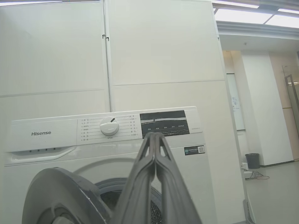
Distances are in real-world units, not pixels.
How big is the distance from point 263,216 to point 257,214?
0.060 meters

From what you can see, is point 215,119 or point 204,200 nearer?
point 204,200

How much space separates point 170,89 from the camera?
1190 mm

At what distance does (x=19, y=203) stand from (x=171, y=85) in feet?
3.473

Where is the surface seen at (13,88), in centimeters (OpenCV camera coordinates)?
(-95.6, -16.4, 107.0)

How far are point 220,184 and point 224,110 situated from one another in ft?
1.870

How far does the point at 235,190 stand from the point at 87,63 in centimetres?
146.2

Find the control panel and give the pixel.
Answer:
(126, 125)

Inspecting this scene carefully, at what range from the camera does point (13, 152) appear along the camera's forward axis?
42.6 cm

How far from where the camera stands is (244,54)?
10.940ft

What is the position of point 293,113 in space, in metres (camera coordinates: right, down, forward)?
(3.141, 0.020, 3.211)

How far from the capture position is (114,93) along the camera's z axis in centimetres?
112.8

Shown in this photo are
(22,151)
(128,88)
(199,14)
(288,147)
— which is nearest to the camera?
(22,151)

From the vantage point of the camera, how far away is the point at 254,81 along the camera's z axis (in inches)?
127.66

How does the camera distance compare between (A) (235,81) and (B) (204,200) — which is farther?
(A) (235,81)

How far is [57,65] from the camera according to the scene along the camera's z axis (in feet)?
3.743

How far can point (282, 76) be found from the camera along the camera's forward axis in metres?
3.368

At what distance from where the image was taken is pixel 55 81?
111.5 cm
